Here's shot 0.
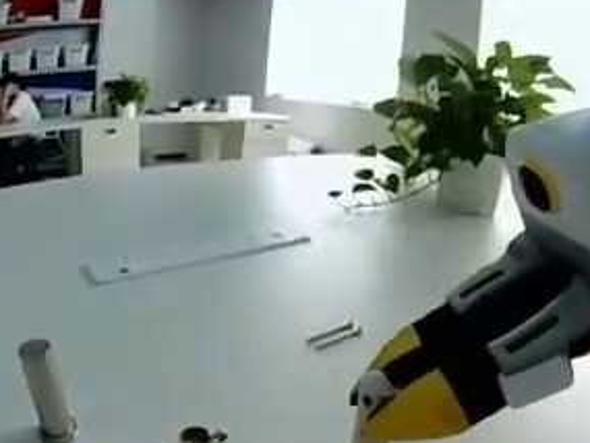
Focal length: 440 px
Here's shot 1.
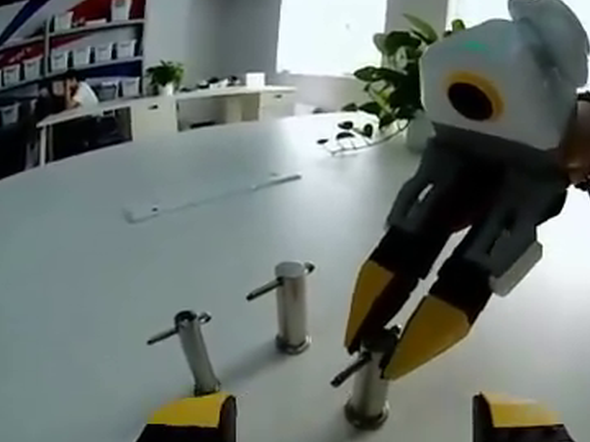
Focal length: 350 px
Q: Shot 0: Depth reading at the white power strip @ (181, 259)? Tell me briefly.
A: 19.7 inches, roughly.
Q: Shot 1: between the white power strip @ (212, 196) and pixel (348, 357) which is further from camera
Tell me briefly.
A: Looks like the white power strip @ (212, 196).
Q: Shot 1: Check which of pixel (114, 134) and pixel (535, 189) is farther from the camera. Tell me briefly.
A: Pixel (114, 134) lies farther out.
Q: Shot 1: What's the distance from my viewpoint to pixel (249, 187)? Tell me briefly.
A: It's about 21.8 inches away.
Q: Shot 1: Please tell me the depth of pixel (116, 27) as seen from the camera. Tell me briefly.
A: I'd say 164.6 inches.
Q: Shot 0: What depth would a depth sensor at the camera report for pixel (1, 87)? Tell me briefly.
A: I'd say 128.3 inches.
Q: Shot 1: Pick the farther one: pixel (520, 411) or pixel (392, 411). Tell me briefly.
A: Pixel (392, 411) is the more distant one.
